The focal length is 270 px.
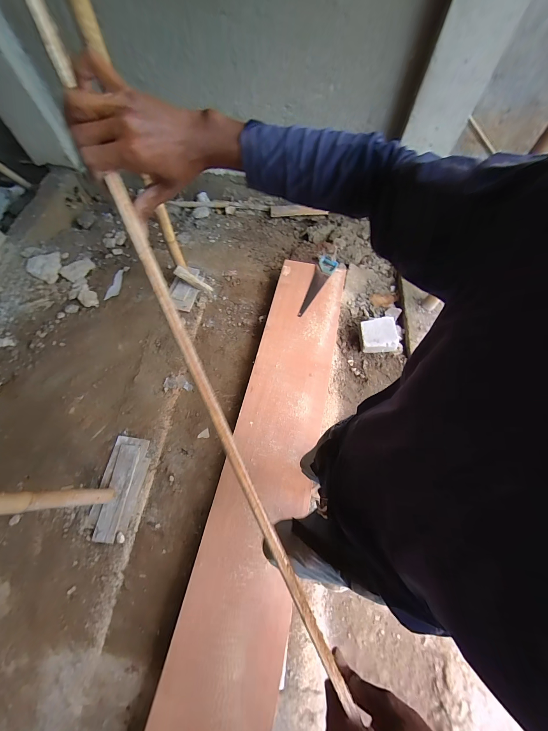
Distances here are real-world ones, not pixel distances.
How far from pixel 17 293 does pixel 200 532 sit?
6.220 feet

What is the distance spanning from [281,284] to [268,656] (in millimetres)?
1752

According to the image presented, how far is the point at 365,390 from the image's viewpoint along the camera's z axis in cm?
152.0

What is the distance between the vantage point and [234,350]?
1621mm

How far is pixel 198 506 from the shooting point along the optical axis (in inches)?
50.37

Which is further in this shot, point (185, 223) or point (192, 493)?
point (185, 223)

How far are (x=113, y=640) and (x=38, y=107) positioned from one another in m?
2.939

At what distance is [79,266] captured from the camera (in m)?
1.950

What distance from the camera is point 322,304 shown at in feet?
5.423

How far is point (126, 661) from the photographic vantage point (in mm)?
1047

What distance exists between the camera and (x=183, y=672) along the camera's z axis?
0.946 meters

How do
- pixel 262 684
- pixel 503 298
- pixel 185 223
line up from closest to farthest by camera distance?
pixel 503 298, pixel 262 684, pixel 185 223

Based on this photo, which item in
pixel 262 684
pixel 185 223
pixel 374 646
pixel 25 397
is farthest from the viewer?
pixel 185 223

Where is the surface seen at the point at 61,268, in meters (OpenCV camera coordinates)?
(-1.487, -0.679, 1.885)

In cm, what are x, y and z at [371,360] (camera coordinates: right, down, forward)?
(57.8, -3.1, 159.9)

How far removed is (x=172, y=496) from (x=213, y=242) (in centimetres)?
179.4

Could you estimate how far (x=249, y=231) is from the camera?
2.201 meters

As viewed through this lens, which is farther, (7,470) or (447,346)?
(7,470)

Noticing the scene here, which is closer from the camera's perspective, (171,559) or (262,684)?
(262,684)

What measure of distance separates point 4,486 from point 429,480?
5.932 feet

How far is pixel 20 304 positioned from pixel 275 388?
175.1cm

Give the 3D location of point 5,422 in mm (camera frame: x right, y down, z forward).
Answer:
(-1410, 299, 1416)

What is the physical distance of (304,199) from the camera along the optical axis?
1.217 ft
